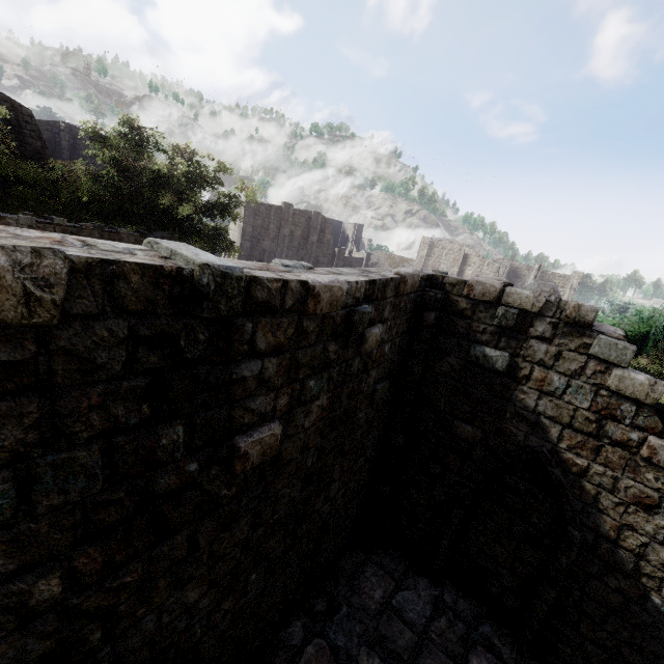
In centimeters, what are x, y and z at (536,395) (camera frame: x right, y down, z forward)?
(380, 118, 615)

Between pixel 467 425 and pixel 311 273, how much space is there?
512 cm

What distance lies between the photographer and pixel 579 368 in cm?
575

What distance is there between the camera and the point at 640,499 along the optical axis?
5512 mm

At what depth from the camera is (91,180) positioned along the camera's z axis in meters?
19.4

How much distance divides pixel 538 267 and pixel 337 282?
54.8 metres

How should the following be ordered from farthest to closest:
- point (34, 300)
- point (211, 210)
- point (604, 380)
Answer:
point (211, 210)
point (604, 380)
point (34, 300)

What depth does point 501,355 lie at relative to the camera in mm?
6281

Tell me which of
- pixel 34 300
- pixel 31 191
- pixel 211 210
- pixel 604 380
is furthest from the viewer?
pixel 211 210

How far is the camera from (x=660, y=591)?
5.53m

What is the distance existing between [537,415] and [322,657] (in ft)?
19.6

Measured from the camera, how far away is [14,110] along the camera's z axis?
23.5m

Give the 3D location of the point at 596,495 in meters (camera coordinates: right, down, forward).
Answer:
(4.64, 2.87, 5.83)

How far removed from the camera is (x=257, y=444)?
335cm

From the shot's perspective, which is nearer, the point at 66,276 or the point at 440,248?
the point at 66,276

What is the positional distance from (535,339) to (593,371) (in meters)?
1.00

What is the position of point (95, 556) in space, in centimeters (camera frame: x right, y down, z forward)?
(-170, 162, 239)

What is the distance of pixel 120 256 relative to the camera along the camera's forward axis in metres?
1.91

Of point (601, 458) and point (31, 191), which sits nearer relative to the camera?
point (601, 458)

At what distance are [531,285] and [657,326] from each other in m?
32.8

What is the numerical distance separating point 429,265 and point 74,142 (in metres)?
43.4

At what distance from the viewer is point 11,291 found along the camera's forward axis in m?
1.44

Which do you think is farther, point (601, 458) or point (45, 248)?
point (601, 458)
